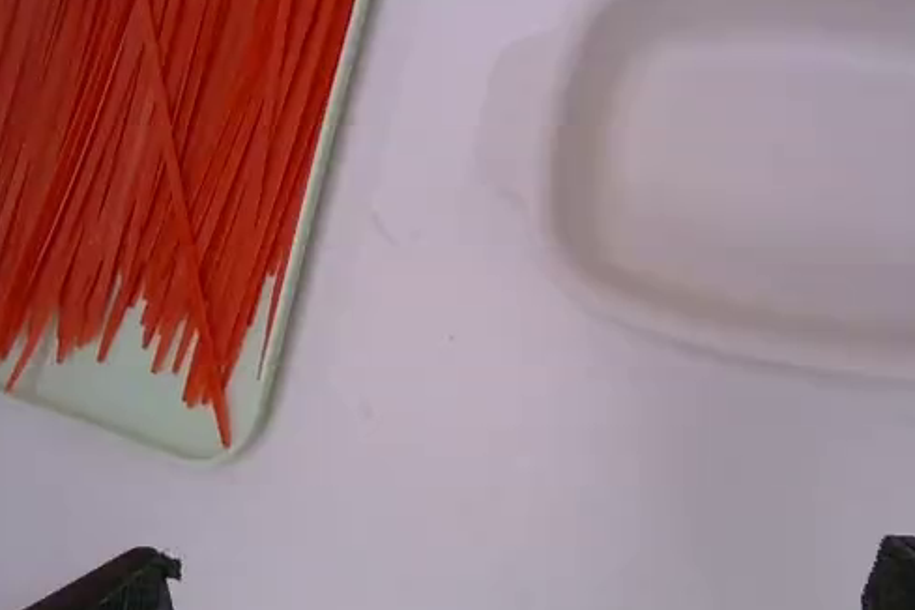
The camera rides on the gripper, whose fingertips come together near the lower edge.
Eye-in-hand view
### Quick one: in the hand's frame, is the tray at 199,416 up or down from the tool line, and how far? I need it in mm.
Down by 124 millimetres.

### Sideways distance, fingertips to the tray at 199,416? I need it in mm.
Left by 155 millimetres.

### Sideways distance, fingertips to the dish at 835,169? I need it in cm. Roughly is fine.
Right by 12 centimetres.

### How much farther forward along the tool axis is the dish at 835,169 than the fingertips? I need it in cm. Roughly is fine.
21 centimetres.

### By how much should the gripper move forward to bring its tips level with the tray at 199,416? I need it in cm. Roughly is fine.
22 centimetres.

